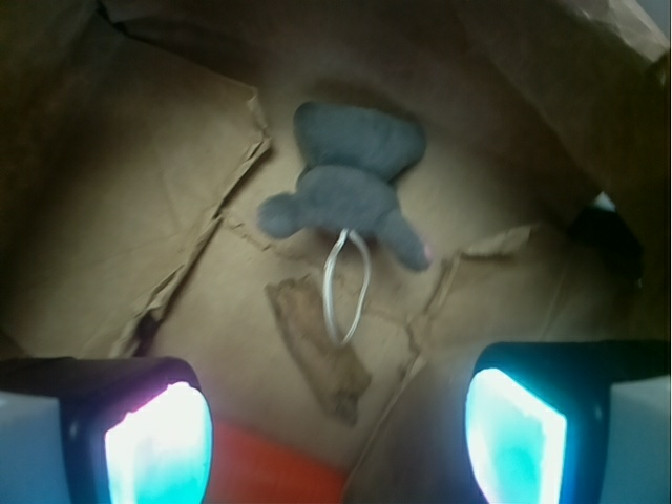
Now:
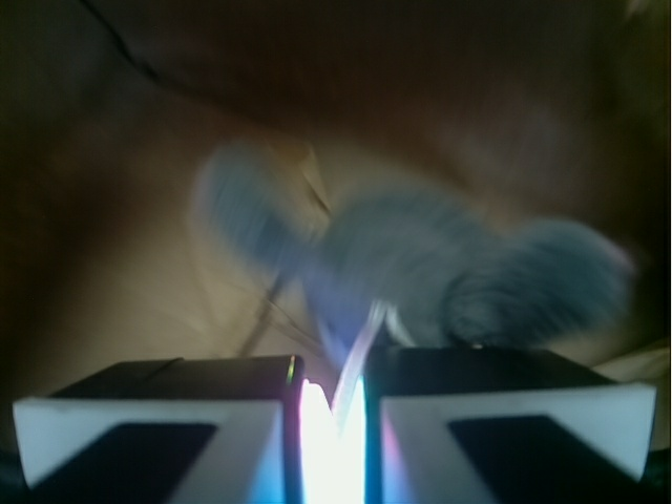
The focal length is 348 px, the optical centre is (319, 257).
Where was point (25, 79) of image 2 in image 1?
[21, 33]
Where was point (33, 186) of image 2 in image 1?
[26, 122]
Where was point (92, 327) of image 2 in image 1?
[82, 236]
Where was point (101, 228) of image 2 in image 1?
[84, 156]
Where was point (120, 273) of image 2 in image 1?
[102, 192]
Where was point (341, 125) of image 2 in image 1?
[279, 64]
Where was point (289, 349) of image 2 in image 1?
[241, 246]
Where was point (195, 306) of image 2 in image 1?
[165, 215]
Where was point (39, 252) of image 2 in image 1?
[33, 179]
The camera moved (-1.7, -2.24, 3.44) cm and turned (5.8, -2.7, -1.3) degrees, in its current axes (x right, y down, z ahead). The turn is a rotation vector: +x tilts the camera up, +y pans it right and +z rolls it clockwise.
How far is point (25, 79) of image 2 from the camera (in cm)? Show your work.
Same point in image 1: (21, 33)
Lens distortion: too large to triangulate
Depth ~ 10.0 cm
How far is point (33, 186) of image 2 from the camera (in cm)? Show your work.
Same point in image 1: (26, 122)
Lens distortion: too large to triangulate
Depth ~ 12.4 cm
